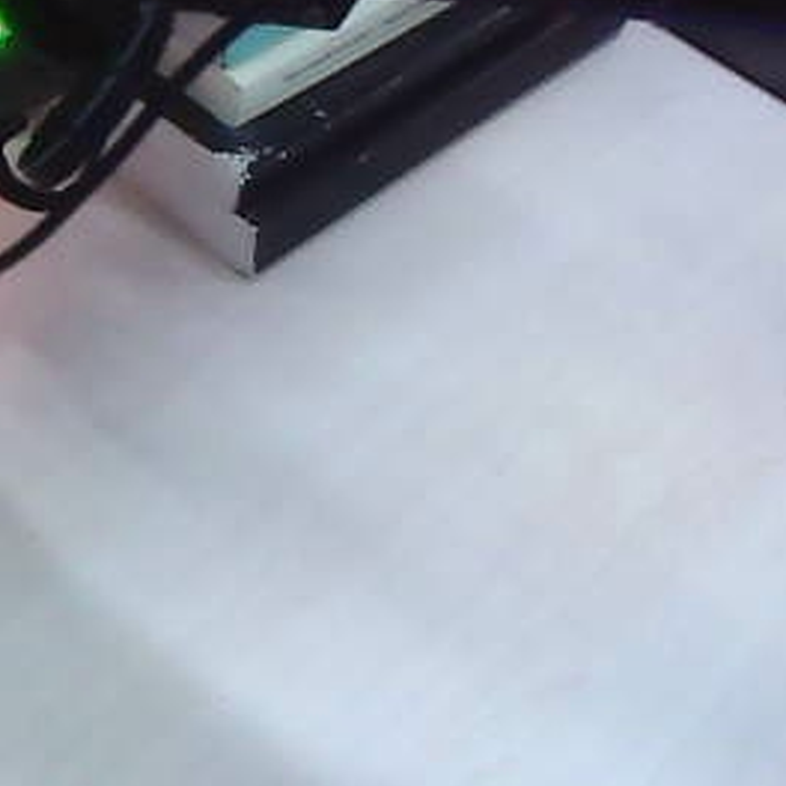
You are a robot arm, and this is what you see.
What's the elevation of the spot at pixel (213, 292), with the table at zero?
About 0.000 m
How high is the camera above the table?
About 0.434 m
